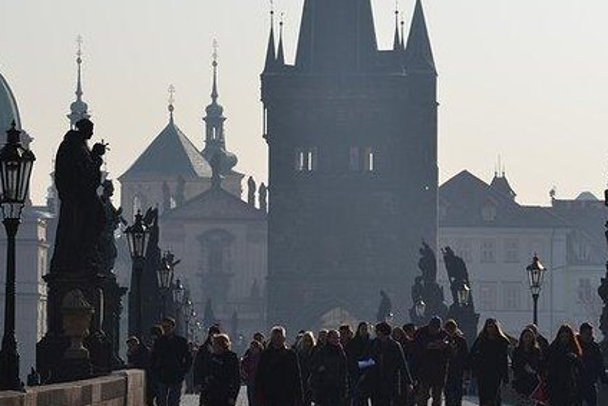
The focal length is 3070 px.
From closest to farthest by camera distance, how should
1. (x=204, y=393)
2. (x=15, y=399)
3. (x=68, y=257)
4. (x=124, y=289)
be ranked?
(x=15, y=399), (x=204, y=393), (x=68, y=257), (x=124, y=289)

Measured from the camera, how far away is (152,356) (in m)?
39.5

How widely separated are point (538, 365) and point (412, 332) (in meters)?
5.35

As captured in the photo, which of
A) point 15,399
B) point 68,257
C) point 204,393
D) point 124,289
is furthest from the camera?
point 124,289

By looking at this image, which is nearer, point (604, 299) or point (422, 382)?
point (422, 382)

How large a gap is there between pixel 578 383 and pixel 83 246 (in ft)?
24.3

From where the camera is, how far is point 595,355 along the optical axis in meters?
39.4

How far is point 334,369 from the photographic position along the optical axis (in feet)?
128

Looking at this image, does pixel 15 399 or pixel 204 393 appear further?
pixel 204 393

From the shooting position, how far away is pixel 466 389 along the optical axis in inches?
2720

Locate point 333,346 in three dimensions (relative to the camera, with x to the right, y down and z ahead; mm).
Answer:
(374, 1824, 39047)

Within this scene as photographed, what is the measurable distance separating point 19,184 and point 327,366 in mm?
7393

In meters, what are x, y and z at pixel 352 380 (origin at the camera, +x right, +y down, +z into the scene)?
(0.68, 2.53, 43.70)

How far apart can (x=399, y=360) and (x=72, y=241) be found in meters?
5.07

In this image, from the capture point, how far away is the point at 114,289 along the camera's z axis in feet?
151

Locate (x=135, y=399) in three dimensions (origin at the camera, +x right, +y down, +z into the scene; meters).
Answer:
(-2.26, 2.64, 41.33)

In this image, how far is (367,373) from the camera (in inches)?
1537

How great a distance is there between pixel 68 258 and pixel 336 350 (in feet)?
14.0

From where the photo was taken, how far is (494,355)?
38724 mm

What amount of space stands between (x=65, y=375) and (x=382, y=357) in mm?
4172

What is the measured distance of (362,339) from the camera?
4148 cm

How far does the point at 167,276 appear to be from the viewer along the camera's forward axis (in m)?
71.2

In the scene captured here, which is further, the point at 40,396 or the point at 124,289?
the point at 124,289
